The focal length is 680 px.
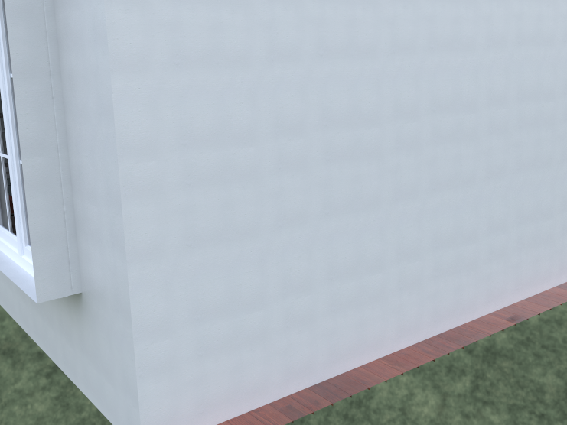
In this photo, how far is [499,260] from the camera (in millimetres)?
5172

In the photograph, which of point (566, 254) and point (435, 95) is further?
point (566, 254)

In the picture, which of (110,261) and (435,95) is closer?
(110,261)

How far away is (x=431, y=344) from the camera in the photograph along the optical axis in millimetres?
4718

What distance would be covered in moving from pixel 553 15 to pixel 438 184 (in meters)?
1.71

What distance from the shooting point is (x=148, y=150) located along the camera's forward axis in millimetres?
3291

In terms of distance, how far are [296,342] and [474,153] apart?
1875mm

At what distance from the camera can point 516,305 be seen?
210 inches

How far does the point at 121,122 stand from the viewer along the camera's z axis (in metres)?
3.18

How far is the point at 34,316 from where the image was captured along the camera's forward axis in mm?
4930

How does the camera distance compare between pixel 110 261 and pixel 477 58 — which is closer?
pixel 110 261

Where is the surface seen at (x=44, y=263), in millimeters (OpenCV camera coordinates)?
(-1343, 287, 3786)

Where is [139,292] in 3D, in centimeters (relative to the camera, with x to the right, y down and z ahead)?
(-72, 40, 340)

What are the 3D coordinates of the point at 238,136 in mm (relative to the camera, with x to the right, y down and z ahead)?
(-241, -406, 3596)

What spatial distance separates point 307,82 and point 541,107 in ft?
7.52

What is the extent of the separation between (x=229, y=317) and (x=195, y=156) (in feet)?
3.04

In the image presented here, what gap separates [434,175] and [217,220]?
1.70 m

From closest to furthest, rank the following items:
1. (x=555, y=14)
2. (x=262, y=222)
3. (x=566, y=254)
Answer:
(x=262, y=222) → (x=555, y=14) → (x=566, y=254)

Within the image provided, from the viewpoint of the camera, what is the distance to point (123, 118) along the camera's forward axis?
318cm

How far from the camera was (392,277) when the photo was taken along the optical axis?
449 centimetres

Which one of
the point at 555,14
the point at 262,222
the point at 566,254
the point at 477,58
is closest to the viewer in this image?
the point at 262,222

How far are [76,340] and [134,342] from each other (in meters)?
0.94

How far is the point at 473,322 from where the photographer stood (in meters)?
5.05
